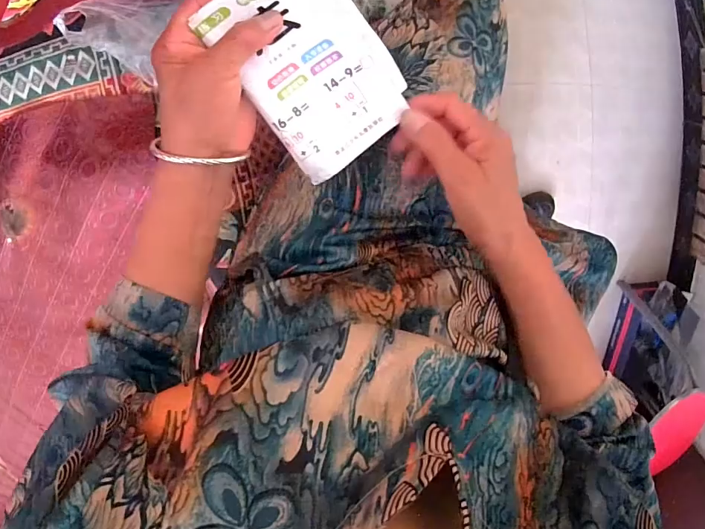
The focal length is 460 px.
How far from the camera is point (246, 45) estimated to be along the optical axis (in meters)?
0.24

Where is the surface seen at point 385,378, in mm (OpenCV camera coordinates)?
(19, 60, 237)

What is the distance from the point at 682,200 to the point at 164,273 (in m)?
1.42

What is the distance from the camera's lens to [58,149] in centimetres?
38.7

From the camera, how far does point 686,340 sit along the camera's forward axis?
3.434 feet

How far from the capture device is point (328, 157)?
0.30m

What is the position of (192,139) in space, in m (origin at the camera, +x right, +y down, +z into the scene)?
(-0.092, -0.075, 0.251)

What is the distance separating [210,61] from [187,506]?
0.23 m

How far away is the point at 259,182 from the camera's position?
42.5cm

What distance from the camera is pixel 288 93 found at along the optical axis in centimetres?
27.7

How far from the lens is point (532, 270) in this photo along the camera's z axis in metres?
0.29

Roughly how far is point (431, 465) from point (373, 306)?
0.443 feet

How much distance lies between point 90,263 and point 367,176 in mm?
321

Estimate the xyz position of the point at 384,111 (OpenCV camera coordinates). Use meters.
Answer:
(0.024, -0.103, 0.297)

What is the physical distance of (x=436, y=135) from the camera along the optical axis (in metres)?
0.29

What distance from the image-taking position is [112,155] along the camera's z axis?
39.1cm

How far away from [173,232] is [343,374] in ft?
0.46
